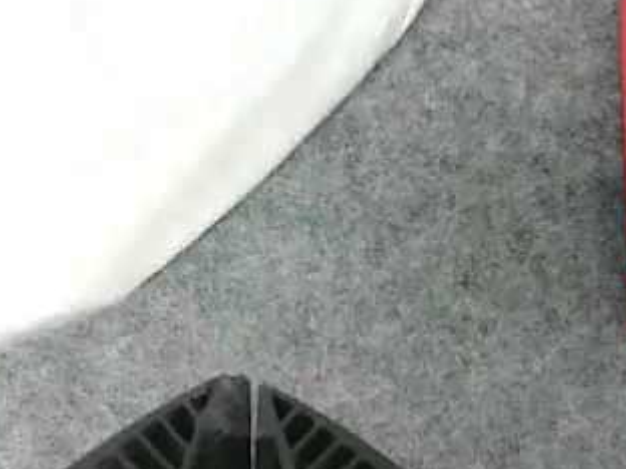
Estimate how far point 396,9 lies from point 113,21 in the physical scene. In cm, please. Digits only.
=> 7.4
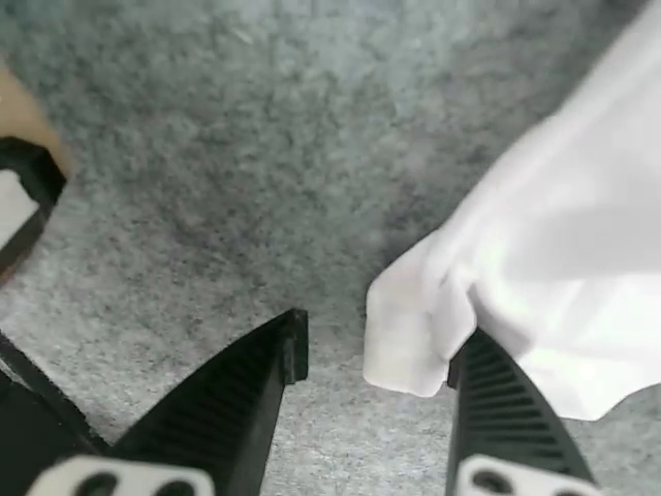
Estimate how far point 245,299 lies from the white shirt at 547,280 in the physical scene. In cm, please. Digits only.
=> 7.3
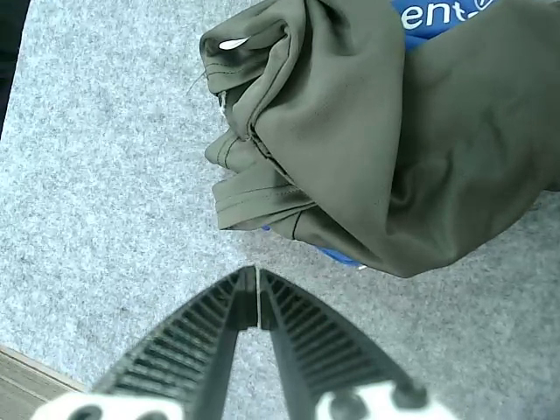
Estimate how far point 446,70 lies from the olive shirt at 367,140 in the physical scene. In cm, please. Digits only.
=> 6.8
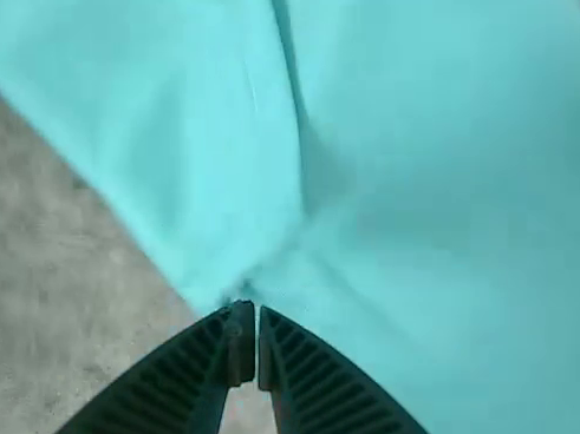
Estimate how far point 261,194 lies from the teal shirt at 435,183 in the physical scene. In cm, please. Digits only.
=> 5.4
